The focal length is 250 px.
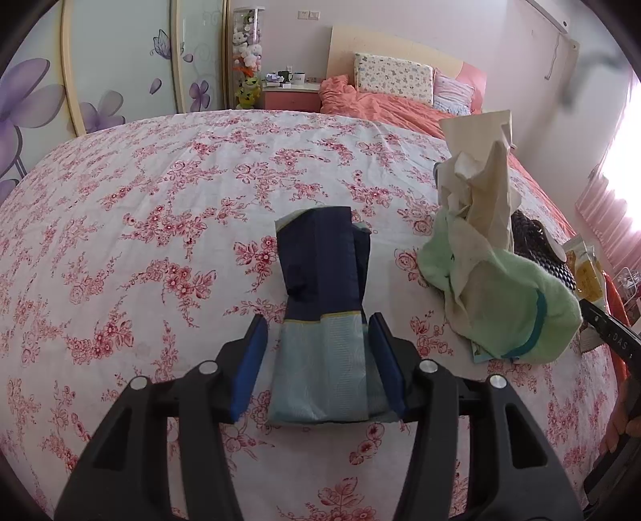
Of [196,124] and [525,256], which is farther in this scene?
[196,124]

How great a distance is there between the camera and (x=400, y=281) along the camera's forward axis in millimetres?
155

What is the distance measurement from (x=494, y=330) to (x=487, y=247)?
0.170 ft

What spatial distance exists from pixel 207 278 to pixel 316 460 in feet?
0.387

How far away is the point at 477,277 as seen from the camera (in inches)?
4.53

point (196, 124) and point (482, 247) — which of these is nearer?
point (482, 247)

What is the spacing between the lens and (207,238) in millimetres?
159

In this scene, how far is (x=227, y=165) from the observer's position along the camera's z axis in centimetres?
22.0

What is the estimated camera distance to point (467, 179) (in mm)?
99

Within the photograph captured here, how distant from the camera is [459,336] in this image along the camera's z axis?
0.133 m

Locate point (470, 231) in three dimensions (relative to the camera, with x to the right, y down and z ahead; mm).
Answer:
(80, -16, 113)

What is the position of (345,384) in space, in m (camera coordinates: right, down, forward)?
(0.010, 0.046, 0.085)

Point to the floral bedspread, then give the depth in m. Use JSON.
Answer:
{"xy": [160, 221], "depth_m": 0.165}

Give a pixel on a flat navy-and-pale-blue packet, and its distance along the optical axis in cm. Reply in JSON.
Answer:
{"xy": [320, 313], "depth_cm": 10.3}

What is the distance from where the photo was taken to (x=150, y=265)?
139 mm

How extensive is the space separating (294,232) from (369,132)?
26.5 centimetres

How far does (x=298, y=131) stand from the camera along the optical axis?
0.938ft

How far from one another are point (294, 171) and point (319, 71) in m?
2.044

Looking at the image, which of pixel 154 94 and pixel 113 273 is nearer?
pixel 113 273
